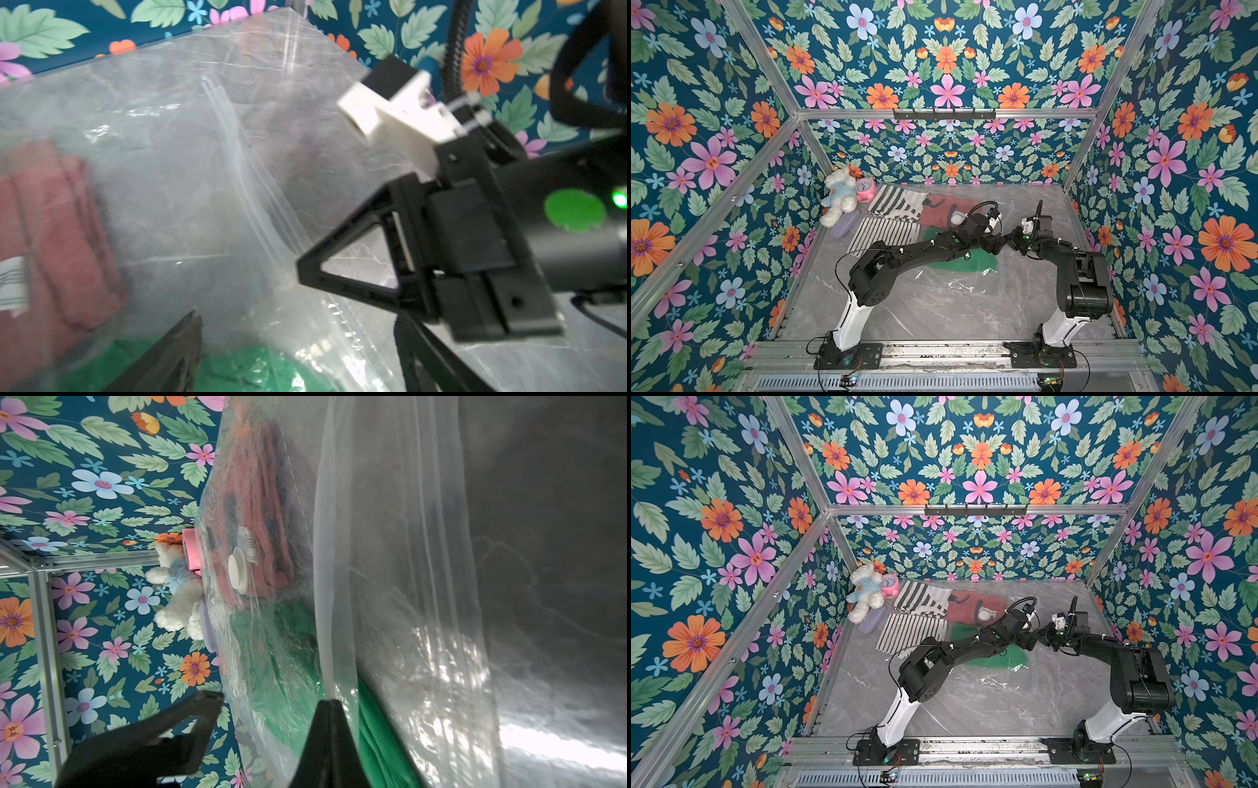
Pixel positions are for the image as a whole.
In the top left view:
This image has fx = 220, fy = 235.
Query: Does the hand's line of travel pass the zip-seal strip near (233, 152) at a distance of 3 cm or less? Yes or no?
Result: no
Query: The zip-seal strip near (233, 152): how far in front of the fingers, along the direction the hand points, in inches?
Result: The zip-seal strip near (233, 152) is 7.3 in ahead.
